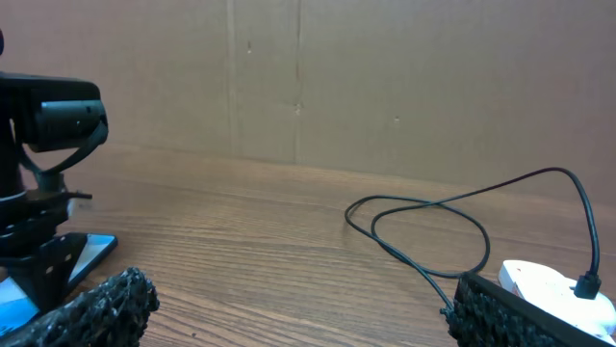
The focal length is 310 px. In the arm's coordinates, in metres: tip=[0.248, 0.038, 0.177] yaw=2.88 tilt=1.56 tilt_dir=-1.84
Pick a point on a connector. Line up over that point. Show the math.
Connector: at (589, 282)
Going straight down, the gripper lands: below the image
Gap right in the image ≈ 0.256 m
Gap up in the image ≈ 0.138 m
Image right, in the arm's axes = (cos(yaw), sin(yaw)) = (cos(2.88), sin(2.88)) = (-0.966, 0.259)
Image up, in the arm's axes = (-sin(yaw), cos(yaw)) = (-0.259, -0.966)
Move = gap right * image right + gap up * image up = 0.256 * (-0.966, 0.259) + 0.138 * (-0.259, -0.966) = (-0.283, -0.067) m
New position = tip + move = (0.248, 0.038) + (-0.283, -0.067) = (-0.035, -0.029) m
Distance to move = sqrt((-0.283)^2 + (-0.067)^2) = 0.291 m
Lined up before moving (within 0.02 m)? 0.291 >= 0.02, so no
